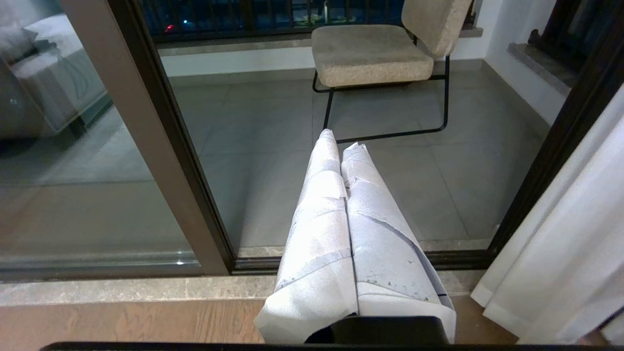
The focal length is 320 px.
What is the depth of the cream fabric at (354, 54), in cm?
158.2
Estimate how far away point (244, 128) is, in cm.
181.9
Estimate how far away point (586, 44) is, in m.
1.480
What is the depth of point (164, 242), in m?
1.236
